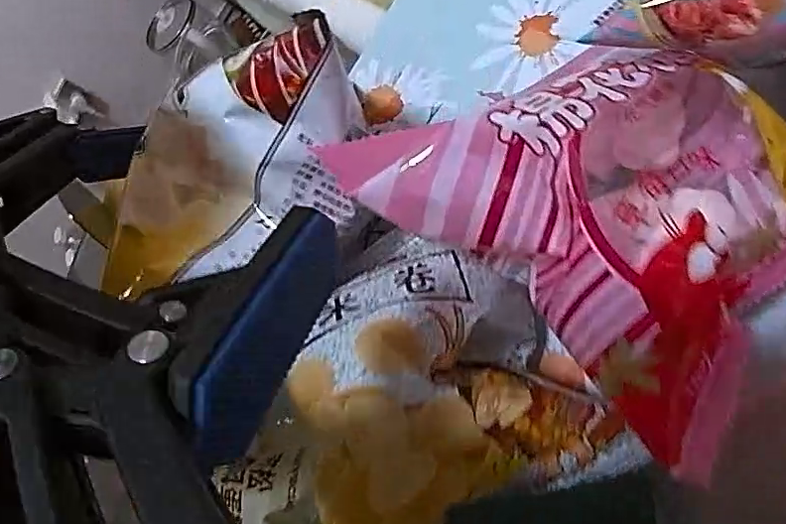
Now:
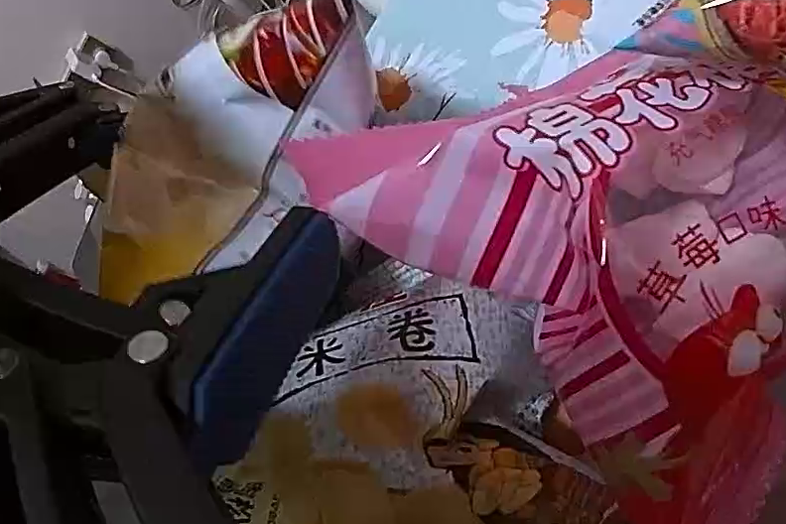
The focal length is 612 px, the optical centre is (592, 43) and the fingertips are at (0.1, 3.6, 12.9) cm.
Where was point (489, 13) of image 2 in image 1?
[469, 33]
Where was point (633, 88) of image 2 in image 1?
[591, 76]
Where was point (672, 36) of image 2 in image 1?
[620, 29]
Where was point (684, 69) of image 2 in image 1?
[629, 61]
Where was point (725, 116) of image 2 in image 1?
[665, 89]
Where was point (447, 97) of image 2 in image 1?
[435, 107]
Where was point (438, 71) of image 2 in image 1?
[425, 86]
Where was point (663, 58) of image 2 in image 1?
[613, 49]
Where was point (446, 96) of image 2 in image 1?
[434, 106]
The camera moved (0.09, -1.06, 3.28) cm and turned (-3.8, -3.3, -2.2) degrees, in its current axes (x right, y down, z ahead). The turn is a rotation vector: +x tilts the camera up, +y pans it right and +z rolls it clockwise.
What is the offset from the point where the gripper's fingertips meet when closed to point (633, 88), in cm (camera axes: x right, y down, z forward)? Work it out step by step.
Match in image 1: (591, 76)
Lens distortion: small
With the camera's turn undone = (591, 76) rotated by (3.8, 3.3, 2.2) degrees = (626, 36)
Shift in y = 36 - 88 = -52 px
Pixels from centre = 36 - 43 = -7 px
Depth = (focal length · move down - pixels from centre · move ahead) / shift = (612 · (-1.06) - (-7) · 3.28) / (-52) = (-648.72 - (-22.96)) / (-52) = -625.76 / (-52) = 12.0 cm
Right of the camera = (x - centre x) · depth / focal length = (633 - 592) · 12.0 / 612 = 0.8 cm
Down from the camera = (y - centre y) · depth / focal length = (88 - 43) · 12.0 / 612 = 0.9 cm
Offset = (right, down, depth) - fingertips = (0.8, 0.9, 12.0) - (0.1, 3.6, 12.9) = (0.7, -2.7, -0.9) cm
Between the fingers? no
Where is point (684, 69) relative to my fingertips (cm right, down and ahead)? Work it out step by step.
Match in image 1: (629, 61)
Lens distortion: small
With the camera's turn undone = (629, 61) rotated by (3.8, 3.3, 2.2) degrees = (665, 22)
Shift in y = 22 - 69 = -47 px
Pixels from centre = 22 - 43 = -21 px
Depth = (focal length · move down - pixels from centre · move ahead) / shift = (612 · (-1.06) - (-21) · 3.28) / (-47) = (-648.72 - (-68.88)) / (-47) = -579.84 / (-47) = 12.3 cm
Right of the camera = (x - centre x) · depth / focal length = (684 - 592) · 12.3 / 612 = 1.8 cm
Down from the camera = (y - centre y) · depth / focal length = (69 - 43) · 12.3 / 612 = 0.5 cm
Offset = (right, down, depth) - fingertips = (1.8, 0.5, 12.3) - (0.1, 3.6, 12.9) = (1.7, -3.1, -0.6) cm
Between the fingers? no
